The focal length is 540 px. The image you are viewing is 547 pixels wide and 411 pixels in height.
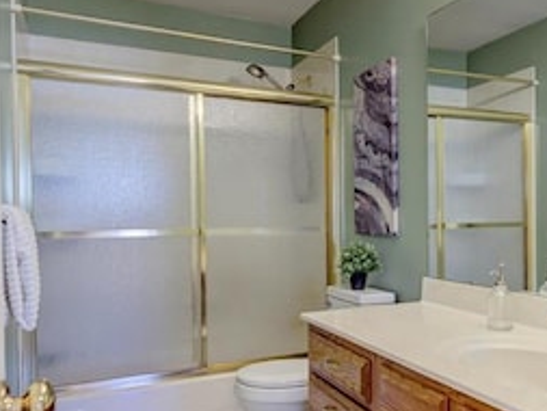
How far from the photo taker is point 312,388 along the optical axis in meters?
2.01

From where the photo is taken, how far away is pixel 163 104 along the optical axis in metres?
3.10

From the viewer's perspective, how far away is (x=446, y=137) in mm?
2083

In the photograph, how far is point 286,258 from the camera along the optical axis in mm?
3237

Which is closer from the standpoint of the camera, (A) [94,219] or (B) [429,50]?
(B) [429,50]

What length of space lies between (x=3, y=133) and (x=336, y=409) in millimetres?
1649

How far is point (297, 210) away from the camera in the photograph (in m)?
3.27

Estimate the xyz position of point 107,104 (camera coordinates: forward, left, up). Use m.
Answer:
(3.04, 0.79, 0.50)

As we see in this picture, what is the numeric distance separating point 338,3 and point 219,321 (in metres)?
1.88

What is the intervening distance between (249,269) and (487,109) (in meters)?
1.76

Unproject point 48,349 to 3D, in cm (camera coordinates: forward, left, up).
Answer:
(292, 104, -71)

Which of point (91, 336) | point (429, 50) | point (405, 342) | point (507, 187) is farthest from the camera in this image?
point (91, 336)

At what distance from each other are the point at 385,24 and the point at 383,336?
1.55 meters

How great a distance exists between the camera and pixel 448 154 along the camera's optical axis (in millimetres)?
2082

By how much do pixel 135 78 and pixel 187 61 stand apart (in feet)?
2.02

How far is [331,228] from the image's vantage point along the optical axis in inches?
127

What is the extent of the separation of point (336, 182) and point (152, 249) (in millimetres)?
1069

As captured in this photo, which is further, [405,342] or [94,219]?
[94,219]

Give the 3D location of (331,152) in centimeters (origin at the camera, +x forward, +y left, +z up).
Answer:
(324, -38, 31)

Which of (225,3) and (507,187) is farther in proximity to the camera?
(225,3)

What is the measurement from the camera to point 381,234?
8.37ft

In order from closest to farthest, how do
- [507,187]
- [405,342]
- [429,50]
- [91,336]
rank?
1. [405,342]
2. [507,187]
3. [429,50]
4. [91,336]

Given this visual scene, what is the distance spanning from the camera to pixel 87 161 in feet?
9.92
